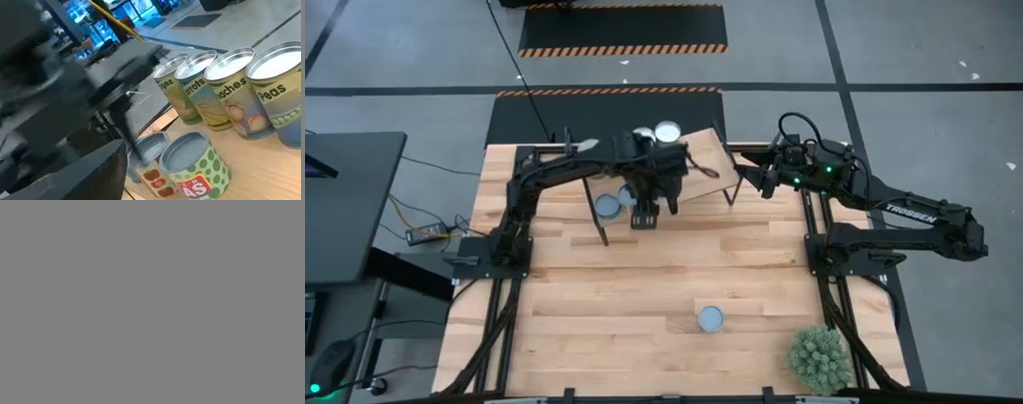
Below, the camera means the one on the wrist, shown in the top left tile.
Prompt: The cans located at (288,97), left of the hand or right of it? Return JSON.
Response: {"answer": "right"}

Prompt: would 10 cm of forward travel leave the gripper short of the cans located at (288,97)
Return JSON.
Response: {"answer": true}

